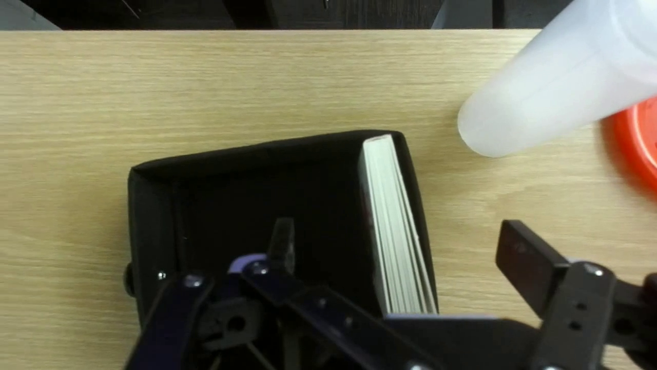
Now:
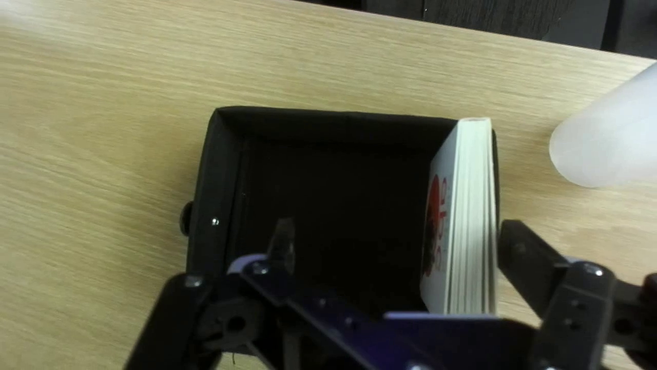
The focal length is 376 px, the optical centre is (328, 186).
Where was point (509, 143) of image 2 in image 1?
[424, 131]
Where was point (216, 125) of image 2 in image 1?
[136, 183]
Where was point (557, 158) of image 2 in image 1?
[467, 136]
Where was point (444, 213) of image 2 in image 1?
[372, 225]
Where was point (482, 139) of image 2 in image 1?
[387, 155]
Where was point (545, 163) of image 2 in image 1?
[458, 143]
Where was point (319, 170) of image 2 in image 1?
[254, 196]
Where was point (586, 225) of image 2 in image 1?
[504, 190]
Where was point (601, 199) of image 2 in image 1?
[511, 164]
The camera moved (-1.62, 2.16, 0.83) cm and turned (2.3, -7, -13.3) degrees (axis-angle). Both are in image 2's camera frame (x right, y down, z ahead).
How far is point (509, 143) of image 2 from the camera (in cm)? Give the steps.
Match in image 1: (424, 131)
Lens distortion: small
Without the rotation = (424, 131) rotated by (-2.3, 7, 13.3) degrees = (483, 174)
Disparity in y = 174 - 143 = 31 px
Pixels from centre = 174 - 186 = -12 px
Depth = (focal length * move down - pixels from centre * move ahead) / disparity = (376 * 2.16 - (-12) * 0.83) / 31 = (812.16 - (-9.96)) / 31 = 822.12 / 31 = 26.5 cm
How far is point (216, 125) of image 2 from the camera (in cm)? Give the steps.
Match in image 1: (136, 183)
Lens distortion: small
Without the rotation = (136, 183) rotated by (-2.3, 7, 13.3) degrees = (194, 161)
Disparity in y = 161 - 125 = 36 px
Pixels from centre = 161 - 186 = -25 px
Depth = (focal length * move down - pixels from centre * move ahead) / disparity = (376 * 2.16 - (-25) * 0.83) / 36 = (812.16 - (-20.75)) / 36 = 832.91 / 36 = 23.1 cm
